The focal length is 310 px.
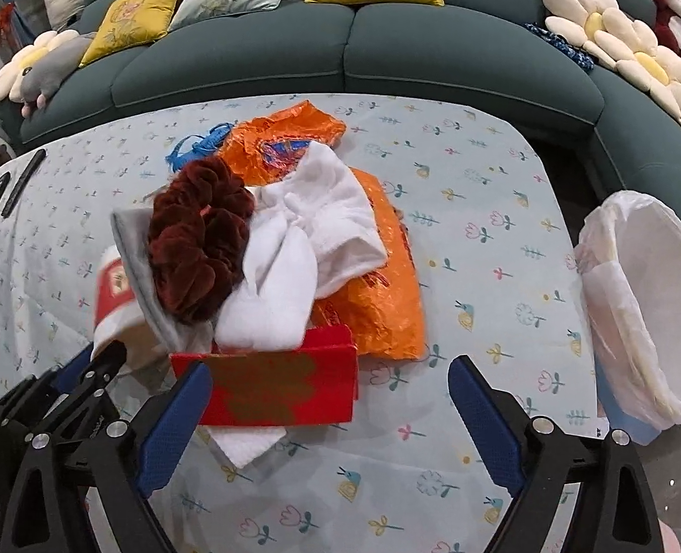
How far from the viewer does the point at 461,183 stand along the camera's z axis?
0.259 metres

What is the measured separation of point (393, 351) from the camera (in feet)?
0.570

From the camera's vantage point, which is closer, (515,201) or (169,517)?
(169,517)

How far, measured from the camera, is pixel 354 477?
158 mm

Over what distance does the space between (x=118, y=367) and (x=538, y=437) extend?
0.718 ft

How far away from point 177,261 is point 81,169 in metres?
0.370

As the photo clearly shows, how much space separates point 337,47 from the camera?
0.577 metres

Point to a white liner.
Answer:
(653, 312)

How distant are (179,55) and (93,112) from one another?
0.365 m

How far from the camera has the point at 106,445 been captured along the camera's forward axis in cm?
5.6

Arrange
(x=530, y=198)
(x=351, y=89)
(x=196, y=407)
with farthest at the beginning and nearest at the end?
(x=351, y=89)
(x=530, y=198)
(x=196, y=407)

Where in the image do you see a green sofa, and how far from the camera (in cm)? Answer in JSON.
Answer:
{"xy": [356, 45], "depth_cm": 56.8}

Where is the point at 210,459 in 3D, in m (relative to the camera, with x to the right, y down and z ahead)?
(-0.082, 0.117, 0.162)

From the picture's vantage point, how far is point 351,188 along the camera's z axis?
0.614ft

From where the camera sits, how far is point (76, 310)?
0.696 ft

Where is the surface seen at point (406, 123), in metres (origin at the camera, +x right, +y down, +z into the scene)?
(0.072, -0.163, 0.301)

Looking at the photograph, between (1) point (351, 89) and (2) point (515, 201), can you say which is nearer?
(2) point (515, 201)

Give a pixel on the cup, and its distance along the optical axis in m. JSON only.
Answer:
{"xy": [115, 292], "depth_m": 0.177}

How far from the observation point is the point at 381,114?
31.0 centimetres

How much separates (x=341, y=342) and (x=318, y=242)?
60 millimetres

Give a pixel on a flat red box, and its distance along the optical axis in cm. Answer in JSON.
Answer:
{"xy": [275, 383], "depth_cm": 13.9}
